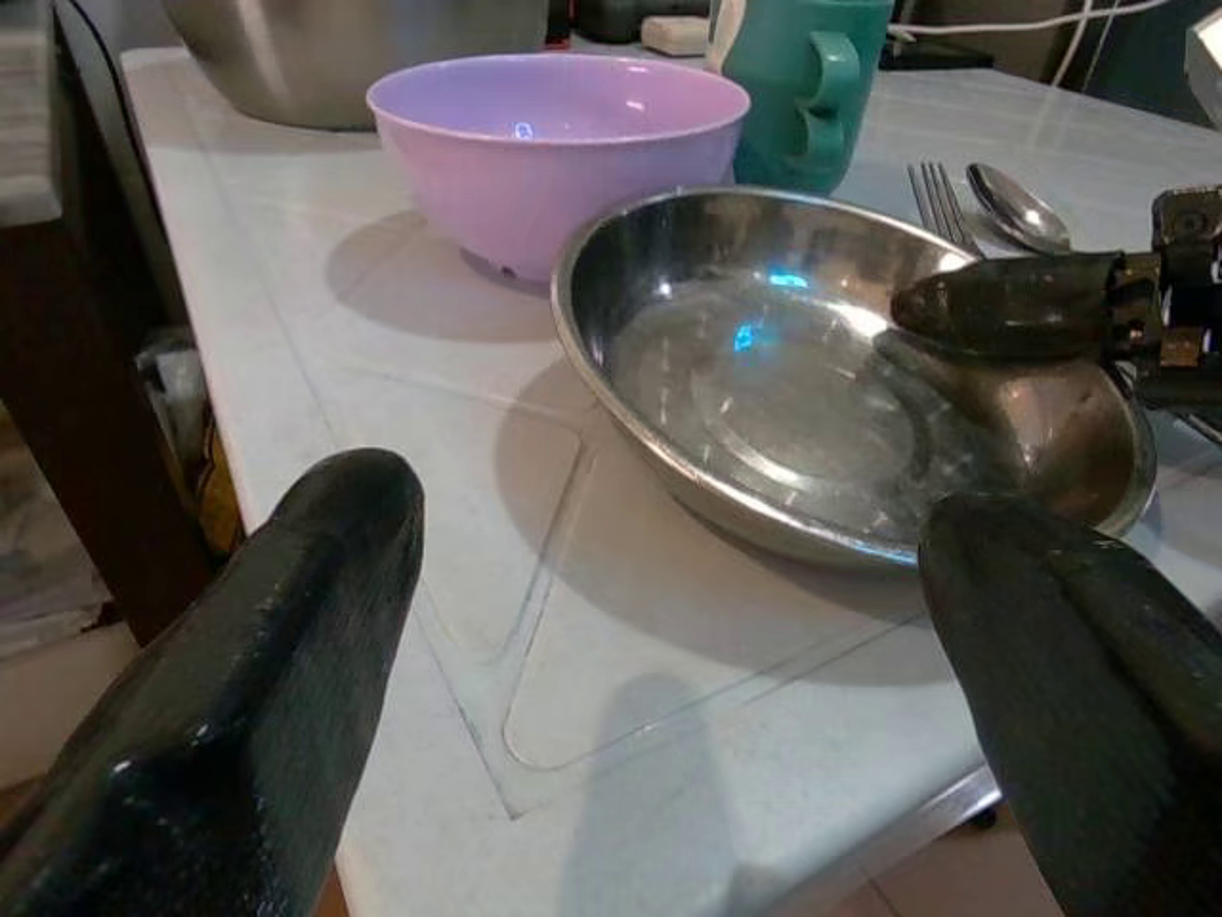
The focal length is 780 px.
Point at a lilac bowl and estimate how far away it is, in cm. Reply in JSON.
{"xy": [506, 113], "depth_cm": 34.5}
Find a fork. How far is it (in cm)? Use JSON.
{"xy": [940, 209], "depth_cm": 36.6}
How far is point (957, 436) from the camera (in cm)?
23.0
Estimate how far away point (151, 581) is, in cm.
55.1
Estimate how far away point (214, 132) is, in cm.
44.7
